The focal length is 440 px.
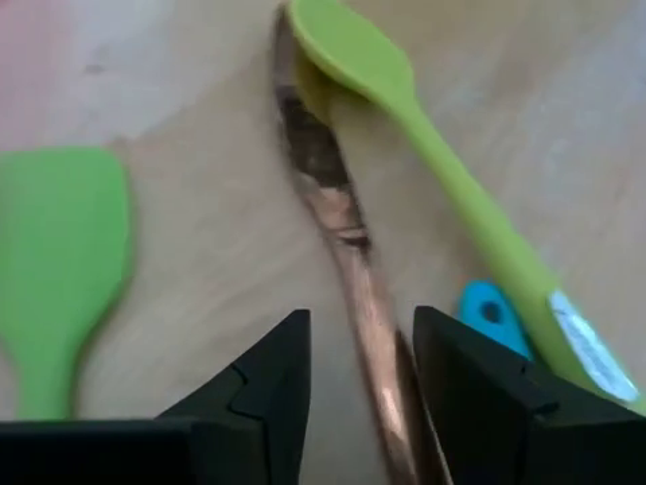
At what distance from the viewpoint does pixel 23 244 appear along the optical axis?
0.380 feet

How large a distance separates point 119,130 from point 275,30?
2.91 inches

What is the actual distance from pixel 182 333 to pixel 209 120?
7.5 centimetres

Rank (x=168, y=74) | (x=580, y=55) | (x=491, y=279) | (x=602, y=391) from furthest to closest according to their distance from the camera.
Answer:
1. (x=580, y=55)
2. (x=168, y=74)
3. (x=491, y=279)
4. (x=602, y=391)

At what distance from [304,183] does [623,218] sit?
0.107 m

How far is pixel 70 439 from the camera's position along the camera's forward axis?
35mm

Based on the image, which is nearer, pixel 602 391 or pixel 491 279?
pixel 602 391

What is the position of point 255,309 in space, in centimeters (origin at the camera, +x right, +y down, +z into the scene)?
(-1.8, 1.8, 11.5)

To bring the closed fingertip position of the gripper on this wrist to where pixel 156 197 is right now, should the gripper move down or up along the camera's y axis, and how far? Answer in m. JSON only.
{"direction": "up", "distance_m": 0.034}

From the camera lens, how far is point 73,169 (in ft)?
0.425

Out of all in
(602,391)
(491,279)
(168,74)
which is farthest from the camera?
(168,74)

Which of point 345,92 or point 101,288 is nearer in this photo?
point 101,288

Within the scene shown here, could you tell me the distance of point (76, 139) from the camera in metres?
0.137

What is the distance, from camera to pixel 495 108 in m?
0.167

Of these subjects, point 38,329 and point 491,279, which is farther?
point 491,279

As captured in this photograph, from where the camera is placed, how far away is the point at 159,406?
10.0 centimetres

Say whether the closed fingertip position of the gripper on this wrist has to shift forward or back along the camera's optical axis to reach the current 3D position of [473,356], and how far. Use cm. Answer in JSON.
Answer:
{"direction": "back", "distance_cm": 3.3}

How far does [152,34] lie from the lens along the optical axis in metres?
0.168

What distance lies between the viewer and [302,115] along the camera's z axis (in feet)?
0.488

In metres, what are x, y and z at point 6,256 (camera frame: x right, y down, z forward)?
(-0.084, 0.004, 0.113)

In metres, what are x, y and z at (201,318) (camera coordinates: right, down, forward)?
(-0.031, 0.020, 0.112)

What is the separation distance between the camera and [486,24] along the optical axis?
0.196 m

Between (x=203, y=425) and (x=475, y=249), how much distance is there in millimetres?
113

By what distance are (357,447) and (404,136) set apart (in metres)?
0.103

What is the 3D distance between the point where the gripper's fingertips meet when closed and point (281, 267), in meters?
0.027

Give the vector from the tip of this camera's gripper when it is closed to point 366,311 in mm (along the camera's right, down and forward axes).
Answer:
(3, -2, 7)

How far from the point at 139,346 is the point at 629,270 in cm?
14.4
